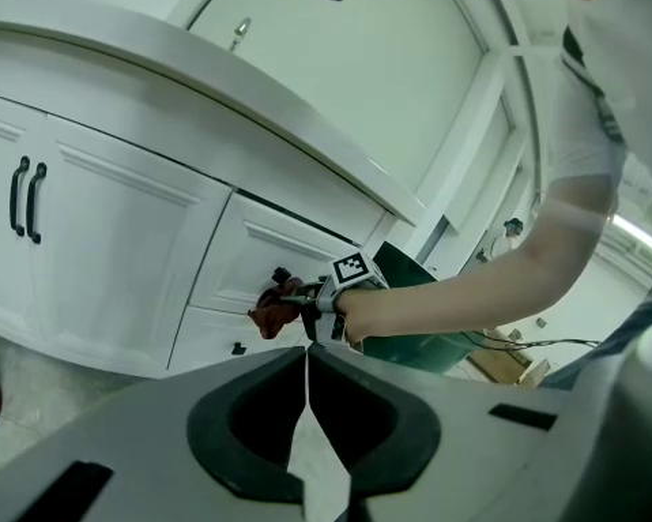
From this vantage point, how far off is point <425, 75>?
93.9 centimeters
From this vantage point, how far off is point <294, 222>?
33.9 centimeters
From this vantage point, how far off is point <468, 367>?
241.6 centimeters
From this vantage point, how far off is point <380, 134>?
99.8 centimeters
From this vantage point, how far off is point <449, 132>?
124.9 centimeters
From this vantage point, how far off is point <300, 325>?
49.1 centimeters
